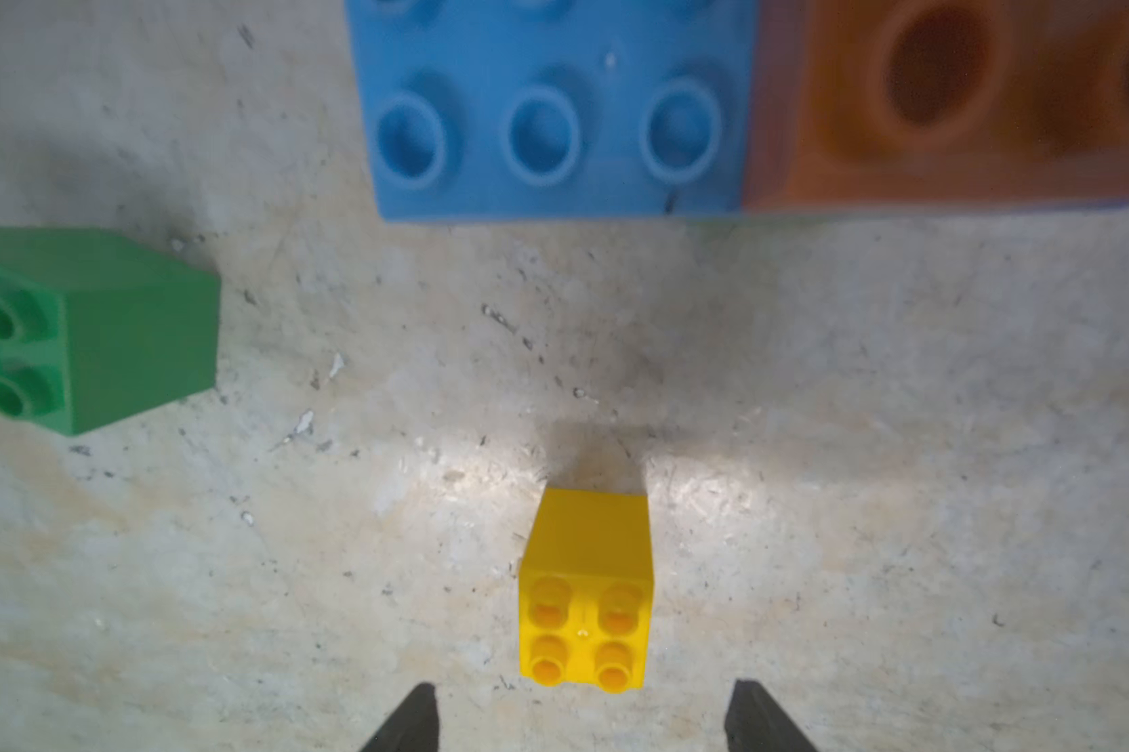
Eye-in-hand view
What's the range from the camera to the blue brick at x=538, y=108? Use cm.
approximately 5.6 cm

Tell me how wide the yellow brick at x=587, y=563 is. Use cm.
approximately 3.2 cm

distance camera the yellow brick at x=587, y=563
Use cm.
approximately 11.2 cm

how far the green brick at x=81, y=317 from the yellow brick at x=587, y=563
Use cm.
approximately 12.0 cm

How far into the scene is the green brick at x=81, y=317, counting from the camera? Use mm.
approximately 96 mm

